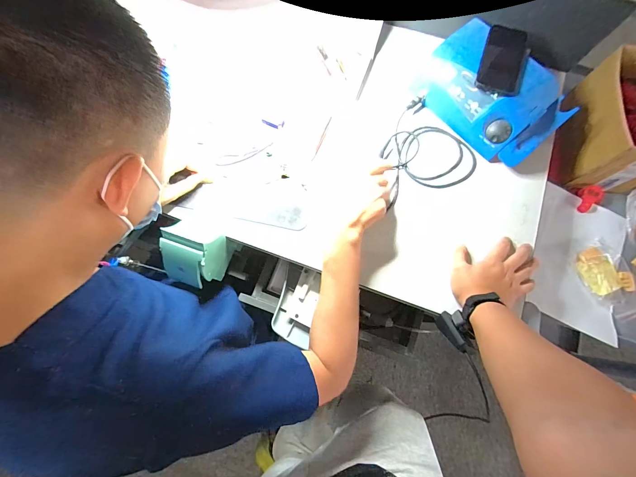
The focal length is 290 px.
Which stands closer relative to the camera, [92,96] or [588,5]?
[92,96]

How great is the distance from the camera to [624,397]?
0.815 feet

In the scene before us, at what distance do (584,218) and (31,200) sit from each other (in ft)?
3.188

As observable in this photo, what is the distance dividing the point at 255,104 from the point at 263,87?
45 millimetres

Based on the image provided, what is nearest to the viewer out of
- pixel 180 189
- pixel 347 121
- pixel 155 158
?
pixel 155 158

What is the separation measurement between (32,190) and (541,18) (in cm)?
84.9

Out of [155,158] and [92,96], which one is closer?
[92,96]

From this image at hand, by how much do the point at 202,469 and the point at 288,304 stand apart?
1136 millimetres

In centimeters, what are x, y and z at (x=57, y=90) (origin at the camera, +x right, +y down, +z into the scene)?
(-16.8, -9.5, 18.9)

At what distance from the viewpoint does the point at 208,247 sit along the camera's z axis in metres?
0.489

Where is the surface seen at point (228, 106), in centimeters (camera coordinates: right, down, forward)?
(-18.8, -27.8, 61.6)

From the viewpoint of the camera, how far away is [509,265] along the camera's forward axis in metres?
0.511

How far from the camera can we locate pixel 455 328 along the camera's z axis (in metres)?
0.461

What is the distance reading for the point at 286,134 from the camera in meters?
0.595

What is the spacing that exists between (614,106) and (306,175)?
643 millimetres

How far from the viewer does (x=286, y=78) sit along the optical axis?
64.0 cm

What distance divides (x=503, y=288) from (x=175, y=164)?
25.07 inches

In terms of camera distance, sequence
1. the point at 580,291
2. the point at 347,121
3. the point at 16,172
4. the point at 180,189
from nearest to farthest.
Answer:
the point at 16,172
the point at 180,189
the point at 347,121
the point at 580,291

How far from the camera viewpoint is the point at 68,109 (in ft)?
0.644

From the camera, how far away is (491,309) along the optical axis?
43.3cm

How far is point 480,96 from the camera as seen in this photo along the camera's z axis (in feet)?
1.824

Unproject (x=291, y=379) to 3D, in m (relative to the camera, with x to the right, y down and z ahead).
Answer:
(-0.033, 0.175, 0.364)

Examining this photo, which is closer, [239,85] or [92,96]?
[92,96]
